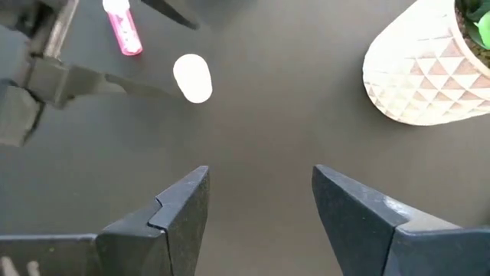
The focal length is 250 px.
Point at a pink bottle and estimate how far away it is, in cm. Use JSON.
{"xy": [122, 31], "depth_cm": 27.9}
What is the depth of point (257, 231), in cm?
27.5
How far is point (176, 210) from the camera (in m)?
0.066
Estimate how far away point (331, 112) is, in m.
0.299
